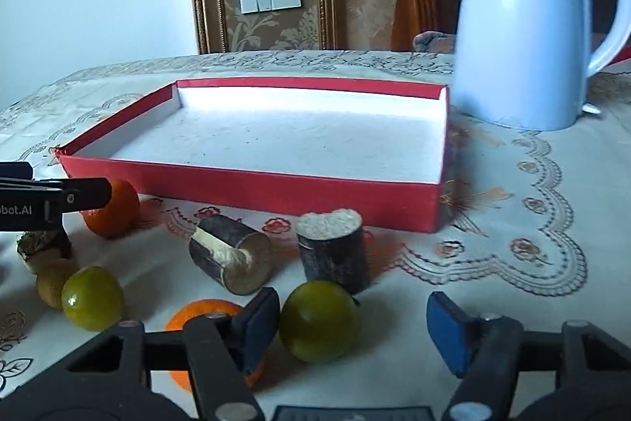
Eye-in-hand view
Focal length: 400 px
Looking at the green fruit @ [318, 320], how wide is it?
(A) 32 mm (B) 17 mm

(A) 32 mm

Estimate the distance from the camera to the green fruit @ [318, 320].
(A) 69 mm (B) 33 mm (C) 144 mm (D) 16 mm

(C) 144 mm

